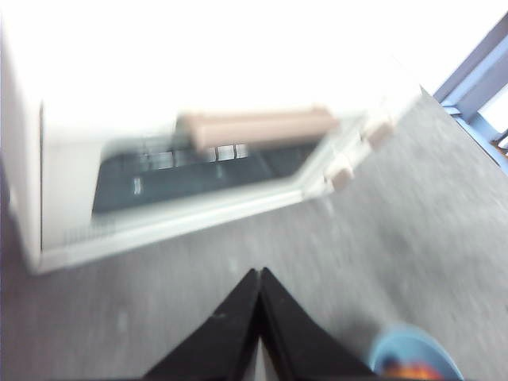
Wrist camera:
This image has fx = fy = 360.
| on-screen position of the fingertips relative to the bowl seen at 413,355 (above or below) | above |
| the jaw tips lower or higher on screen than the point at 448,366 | higher |
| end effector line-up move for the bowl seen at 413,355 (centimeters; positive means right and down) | [16, 23] |
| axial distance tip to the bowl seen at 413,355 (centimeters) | 20 |
